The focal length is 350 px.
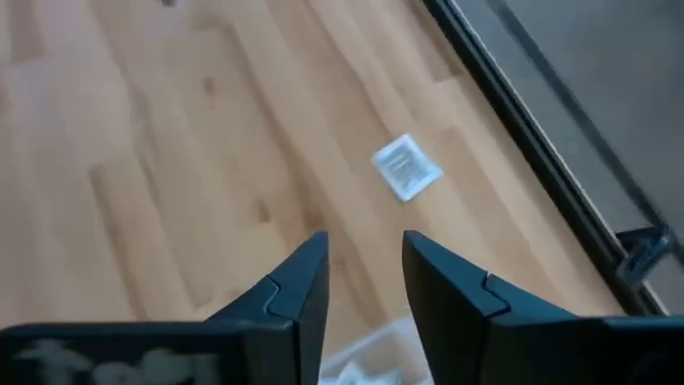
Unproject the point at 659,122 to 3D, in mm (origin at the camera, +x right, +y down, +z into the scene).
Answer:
(1334, -285, 1440)

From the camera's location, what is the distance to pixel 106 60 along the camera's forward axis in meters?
0.342

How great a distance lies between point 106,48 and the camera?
0.346m

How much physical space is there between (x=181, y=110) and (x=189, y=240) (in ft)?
0.419

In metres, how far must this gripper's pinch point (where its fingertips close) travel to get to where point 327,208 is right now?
0.220

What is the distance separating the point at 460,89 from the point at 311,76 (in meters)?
0.168

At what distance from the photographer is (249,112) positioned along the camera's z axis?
0.347 meters

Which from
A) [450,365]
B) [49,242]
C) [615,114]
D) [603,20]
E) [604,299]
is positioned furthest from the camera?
[603,20]

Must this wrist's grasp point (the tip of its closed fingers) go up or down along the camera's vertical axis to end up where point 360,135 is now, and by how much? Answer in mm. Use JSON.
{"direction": "up", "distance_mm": 75}

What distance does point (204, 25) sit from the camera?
371 millimetres

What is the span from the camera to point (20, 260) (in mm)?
276

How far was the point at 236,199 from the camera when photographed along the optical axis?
1.043 ft

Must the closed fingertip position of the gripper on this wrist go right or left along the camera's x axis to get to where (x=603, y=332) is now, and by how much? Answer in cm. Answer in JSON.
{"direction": "right", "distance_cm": 1.8}

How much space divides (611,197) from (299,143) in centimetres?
161.1

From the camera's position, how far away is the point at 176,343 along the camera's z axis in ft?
0.109

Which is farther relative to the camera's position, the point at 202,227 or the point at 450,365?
the point at 202,227

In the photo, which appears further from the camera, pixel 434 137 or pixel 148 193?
pixel 434 137

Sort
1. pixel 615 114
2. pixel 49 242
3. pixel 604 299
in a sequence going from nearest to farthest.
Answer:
1. pixel 49 242
2. pixel 604 299
3. pixel 615 114

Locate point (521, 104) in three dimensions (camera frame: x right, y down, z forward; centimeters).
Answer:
(19.7, -9.4, 37.8)

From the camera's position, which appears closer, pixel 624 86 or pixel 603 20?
pixel 624 86

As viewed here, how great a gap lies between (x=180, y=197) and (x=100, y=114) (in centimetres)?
11.2

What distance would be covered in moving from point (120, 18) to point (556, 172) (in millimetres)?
481

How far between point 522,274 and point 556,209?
8.5 cm

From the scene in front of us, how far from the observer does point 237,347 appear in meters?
0.033

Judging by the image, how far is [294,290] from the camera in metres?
0.068

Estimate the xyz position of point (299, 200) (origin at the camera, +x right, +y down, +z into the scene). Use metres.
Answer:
(-0.038, 0.009, 0.326)

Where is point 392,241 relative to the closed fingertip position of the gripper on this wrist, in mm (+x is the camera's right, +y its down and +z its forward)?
(38, 29, 218)
